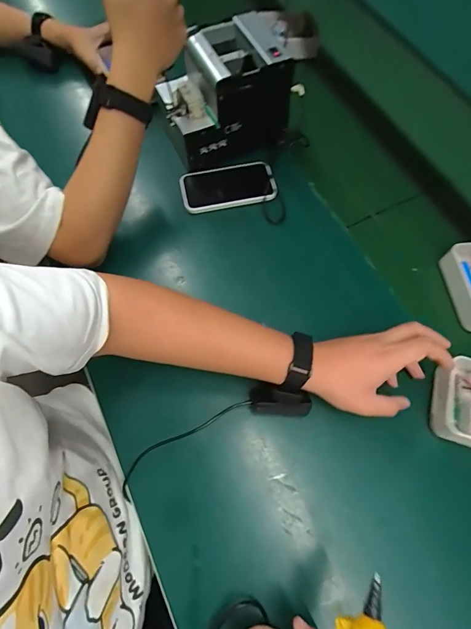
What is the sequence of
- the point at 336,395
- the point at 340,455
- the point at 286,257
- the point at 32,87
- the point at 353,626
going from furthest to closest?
the point at 32,87
the point at 286,257
the point at 340,455
the point at 336,395
the point at 353,626

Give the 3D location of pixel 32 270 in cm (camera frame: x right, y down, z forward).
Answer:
(-18.7, -4.0, 31.7)

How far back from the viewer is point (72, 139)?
74.6cm

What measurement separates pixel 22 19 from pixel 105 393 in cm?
72.4

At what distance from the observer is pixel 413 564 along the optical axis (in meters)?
0.388

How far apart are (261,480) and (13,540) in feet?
0.850

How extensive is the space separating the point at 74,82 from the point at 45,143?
0.459 ft

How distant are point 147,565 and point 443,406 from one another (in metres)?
0.402

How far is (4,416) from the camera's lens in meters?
0.258

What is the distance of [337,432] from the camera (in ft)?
1.483

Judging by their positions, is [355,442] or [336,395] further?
[355,442]

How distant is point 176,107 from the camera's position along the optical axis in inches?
21.10

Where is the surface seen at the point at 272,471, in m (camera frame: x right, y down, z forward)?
(0.044, 0.190, 0.418)

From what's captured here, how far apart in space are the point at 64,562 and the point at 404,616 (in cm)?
35.6

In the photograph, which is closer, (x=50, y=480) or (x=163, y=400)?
(x=50, y=480)

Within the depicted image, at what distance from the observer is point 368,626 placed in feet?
0.908

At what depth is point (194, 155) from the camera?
1.837ft

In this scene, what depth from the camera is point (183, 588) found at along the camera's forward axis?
0.382 m

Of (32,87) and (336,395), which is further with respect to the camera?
(32,87)

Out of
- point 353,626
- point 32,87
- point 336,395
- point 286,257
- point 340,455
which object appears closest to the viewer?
point 353,626

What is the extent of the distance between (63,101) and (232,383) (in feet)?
2.132

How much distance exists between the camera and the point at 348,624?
0.934 feet

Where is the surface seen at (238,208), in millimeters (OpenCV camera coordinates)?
(6, -172, 563)
